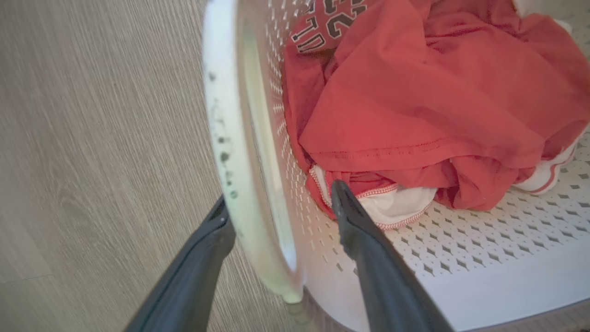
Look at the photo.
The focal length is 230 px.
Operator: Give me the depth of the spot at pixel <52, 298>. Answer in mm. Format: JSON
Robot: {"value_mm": 275}
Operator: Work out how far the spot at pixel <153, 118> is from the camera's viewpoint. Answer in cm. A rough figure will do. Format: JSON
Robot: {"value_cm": 23}
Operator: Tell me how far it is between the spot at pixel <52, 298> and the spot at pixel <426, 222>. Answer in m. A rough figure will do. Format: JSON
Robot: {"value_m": 0.45}
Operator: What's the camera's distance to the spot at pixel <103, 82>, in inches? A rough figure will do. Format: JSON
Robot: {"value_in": 9}
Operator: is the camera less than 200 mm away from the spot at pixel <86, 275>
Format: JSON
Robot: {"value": false}
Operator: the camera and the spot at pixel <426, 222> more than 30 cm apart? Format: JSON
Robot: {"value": false}
